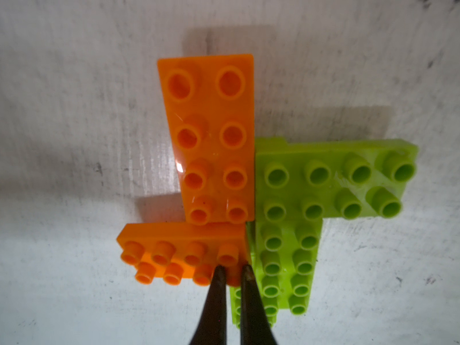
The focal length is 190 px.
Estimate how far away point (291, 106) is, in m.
0.091
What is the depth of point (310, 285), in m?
0.103
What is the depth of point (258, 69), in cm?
8.5
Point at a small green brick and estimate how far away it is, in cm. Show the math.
Position in the image: (316, 181)
Endpoints: (255, 180), (407, 181)
Span in the image = √((407 − 255)² + (181 − 180)²) = 152 px
Real span ≈ 5.8 cm
Distance = focal length × real span / span in the image = 190 × 5.8 / 152 = 7.2 cm
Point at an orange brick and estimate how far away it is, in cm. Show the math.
Position in the image: (195, 120)
Endpoints: (172, 142), (253, 138)
Span in the image = √((253 − 172)² + (142 − 138)²) = 81 px
Real span ≈ 3.1 cm
Distance = focal length × real span / span in the image = 190 × 3.1 / 81 = 7.3 cm
